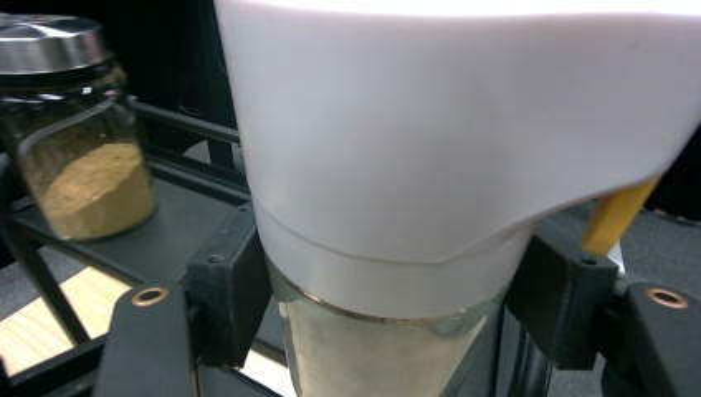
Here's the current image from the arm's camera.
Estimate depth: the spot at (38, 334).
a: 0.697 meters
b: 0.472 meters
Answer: b
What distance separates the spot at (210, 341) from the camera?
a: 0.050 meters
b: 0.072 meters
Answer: b
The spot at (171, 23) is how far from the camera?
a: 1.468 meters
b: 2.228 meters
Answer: a
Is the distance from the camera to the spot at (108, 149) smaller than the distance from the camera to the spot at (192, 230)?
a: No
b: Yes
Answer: b
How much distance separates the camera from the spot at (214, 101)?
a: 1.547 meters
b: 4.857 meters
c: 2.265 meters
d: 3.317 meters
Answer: a
